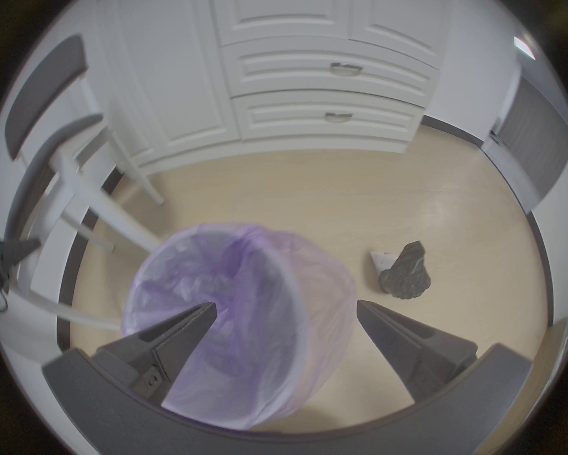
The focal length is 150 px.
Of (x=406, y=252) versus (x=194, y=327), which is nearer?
(x=194, y=327)

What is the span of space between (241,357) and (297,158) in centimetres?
66.3

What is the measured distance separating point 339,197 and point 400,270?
1.029ft

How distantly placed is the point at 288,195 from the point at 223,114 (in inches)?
16.08

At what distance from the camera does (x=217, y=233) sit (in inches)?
7.03

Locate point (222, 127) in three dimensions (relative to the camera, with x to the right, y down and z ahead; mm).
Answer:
(-249, -408, 529)

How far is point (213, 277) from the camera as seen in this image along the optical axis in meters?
0.22

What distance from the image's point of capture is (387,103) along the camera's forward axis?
1.380 feet

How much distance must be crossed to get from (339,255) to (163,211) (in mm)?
678

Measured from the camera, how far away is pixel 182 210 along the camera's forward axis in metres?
0.52

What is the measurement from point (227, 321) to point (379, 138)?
0.84 m

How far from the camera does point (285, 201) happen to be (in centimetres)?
50.5

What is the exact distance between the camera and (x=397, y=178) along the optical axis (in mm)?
539

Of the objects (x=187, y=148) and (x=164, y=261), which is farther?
(x=187, y=148)

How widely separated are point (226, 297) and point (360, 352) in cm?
32.6

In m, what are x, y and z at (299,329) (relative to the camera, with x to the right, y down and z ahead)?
(0.014, 0.094, 0.127)

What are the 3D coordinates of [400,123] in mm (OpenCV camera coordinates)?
(502, -448, 483)

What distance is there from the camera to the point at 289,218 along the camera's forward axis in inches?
18.55

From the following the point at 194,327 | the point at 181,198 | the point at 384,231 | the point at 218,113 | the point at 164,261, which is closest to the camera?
the point at 194,327

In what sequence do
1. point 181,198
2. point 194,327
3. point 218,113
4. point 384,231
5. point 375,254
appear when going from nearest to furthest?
point 194,327
point 375,254
point 384,231
point 218,113
point 181,198

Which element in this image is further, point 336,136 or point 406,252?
point 336,136

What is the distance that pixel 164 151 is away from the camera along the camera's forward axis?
1.894 feet

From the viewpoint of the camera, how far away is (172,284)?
7.30 inches
